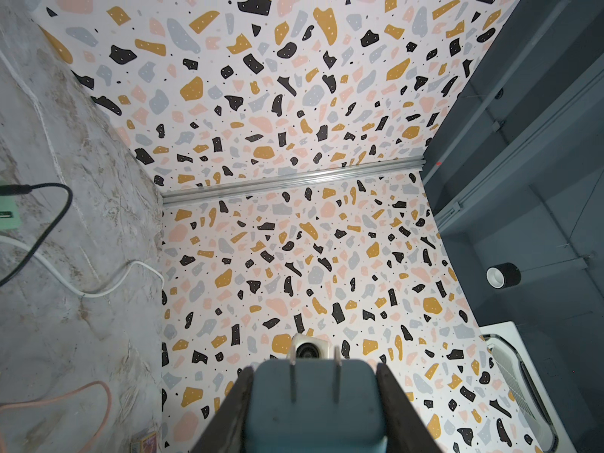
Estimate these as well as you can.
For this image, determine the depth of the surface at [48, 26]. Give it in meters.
0.438 meters.
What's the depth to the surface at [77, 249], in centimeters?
40.2 centimeters.
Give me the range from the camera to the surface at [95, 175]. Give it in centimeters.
47.8 centimeters.
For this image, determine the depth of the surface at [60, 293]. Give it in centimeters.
35.3 centimeters.
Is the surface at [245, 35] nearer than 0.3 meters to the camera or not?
No.
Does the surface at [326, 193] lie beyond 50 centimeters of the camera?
Yes.
